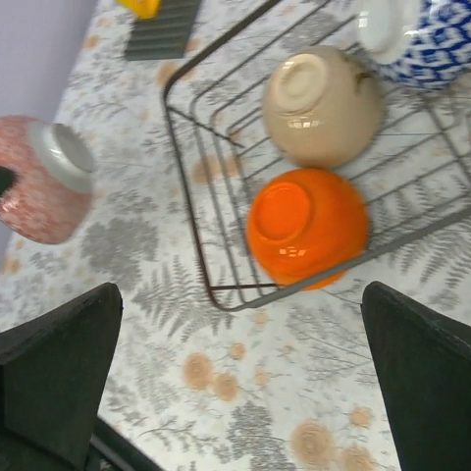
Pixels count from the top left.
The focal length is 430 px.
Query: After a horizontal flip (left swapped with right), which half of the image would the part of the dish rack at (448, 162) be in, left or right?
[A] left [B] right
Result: [A] left
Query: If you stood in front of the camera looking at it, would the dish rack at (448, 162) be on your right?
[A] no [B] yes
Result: [A] no
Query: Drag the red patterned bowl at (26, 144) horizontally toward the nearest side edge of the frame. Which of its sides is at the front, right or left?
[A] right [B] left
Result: [B] left
